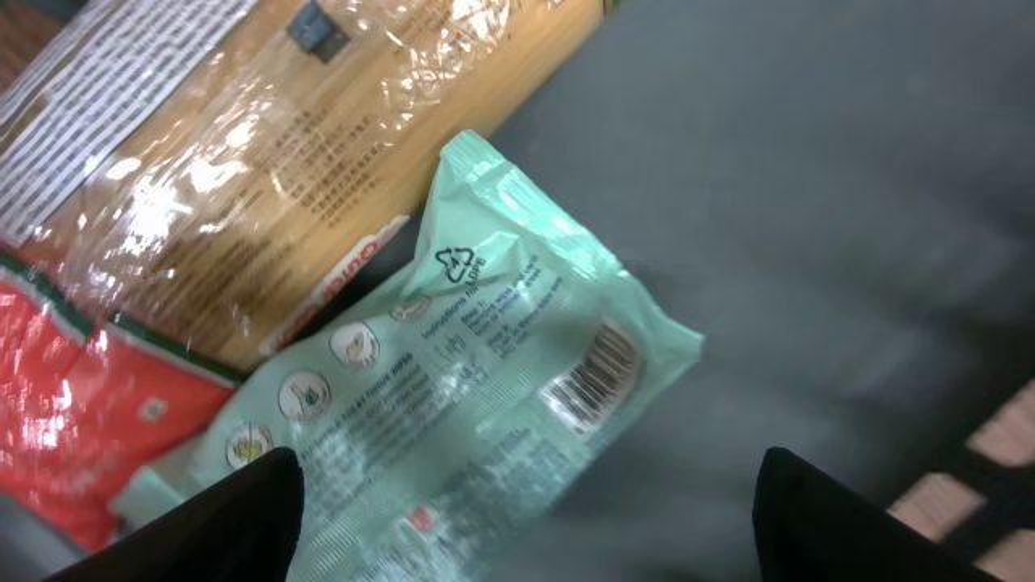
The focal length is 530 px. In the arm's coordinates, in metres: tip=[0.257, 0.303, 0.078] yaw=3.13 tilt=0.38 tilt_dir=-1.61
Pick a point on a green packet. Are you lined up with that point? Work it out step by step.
Green packet: at (458, 395)
Where the gripper would land: (514, 417)
Offset right in the picture ≈ -0.014 m
Offset up in the picture ≈ 0.006 m
Picture right, in the arm's axes = (cos(yaw), sin(yaw)) = (cos(3.13), sin(3.13)) = (-1.000, 0.012)
Picture up, in the arm's axes = (-sin(yaw), cos(yaw)) = (-0.012, -1.000)
Move = offset right × picture right + offset up × picture up = -0.014 × (-1.000, 0.012) + 0.006 × (-0.012, -1.000) = (0.014, -0.006) m
Goal = tip + move = (0.257, 0.303) + (0.014, -0.006) = (0.271, 0.297) m
Length of the move = √(0.014² + (-0.006)²) = 0.015 m
Lined up (within 0.02 m)? 0.015 < 0.02, so yes
